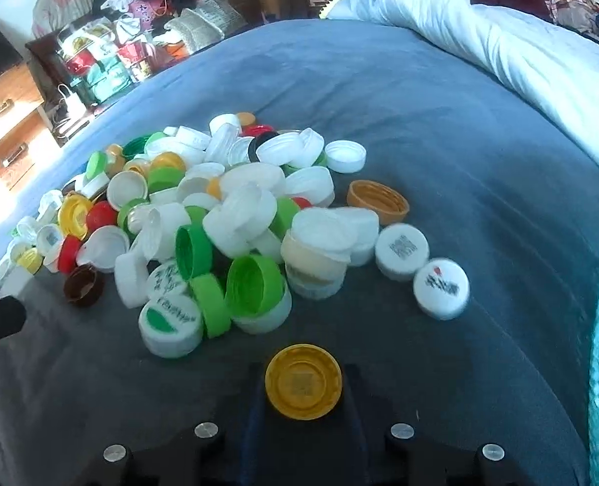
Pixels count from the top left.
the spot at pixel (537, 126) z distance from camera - 303 millimetres
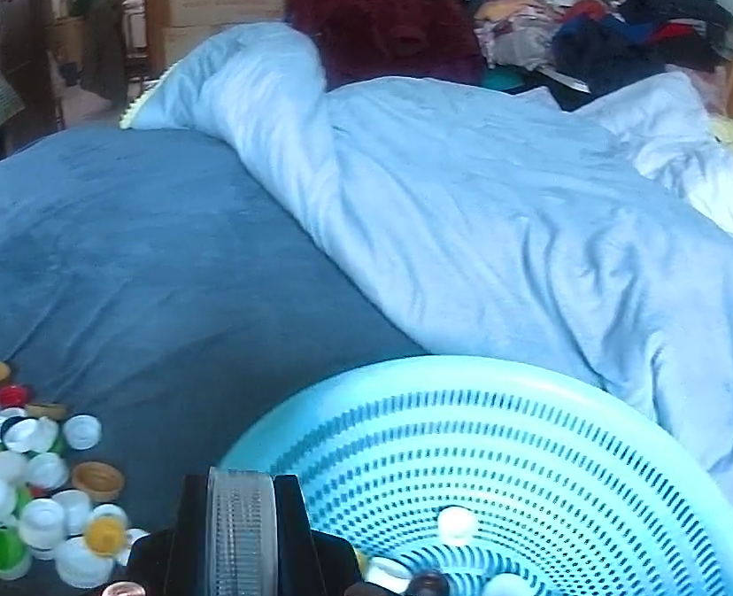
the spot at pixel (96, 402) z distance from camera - 448 millimetres
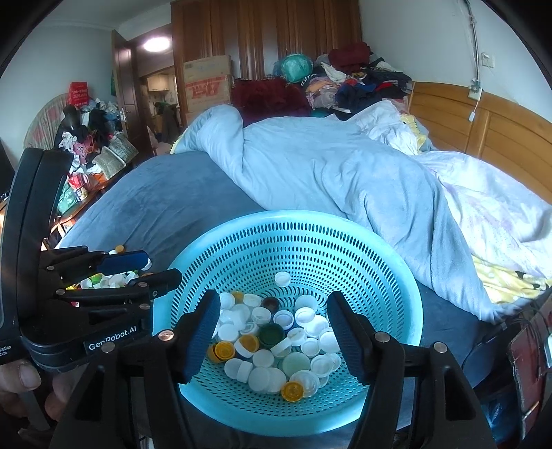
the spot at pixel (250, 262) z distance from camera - 401 millimetres
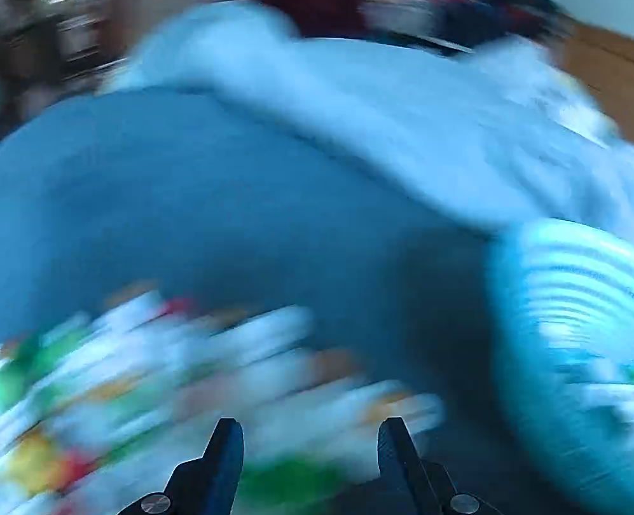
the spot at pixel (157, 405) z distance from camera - 235 millimetres
